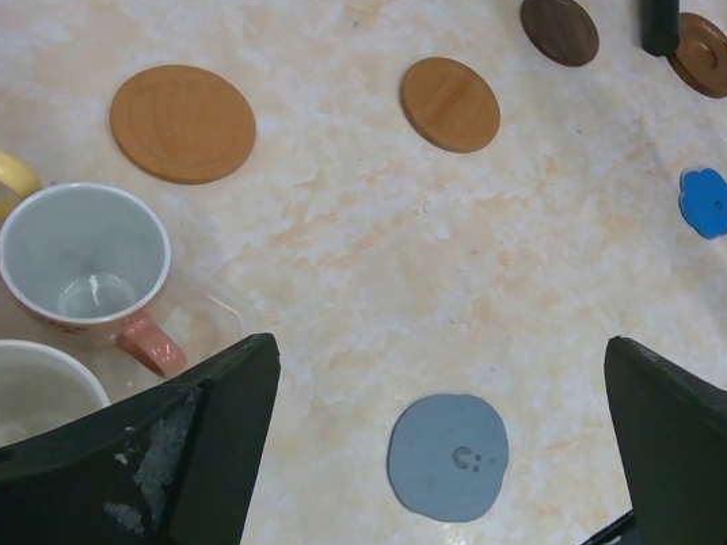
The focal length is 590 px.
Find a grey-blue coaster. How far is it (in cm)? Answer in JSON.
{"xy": [448, 456], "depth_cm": 38.7}
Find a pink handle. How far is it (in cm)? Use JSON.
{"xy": [152, 345], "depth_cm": 27.6}
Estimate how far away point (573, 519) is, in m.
0.408
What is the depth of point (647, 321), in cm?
50.0
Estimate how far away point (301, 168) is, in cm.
42.0
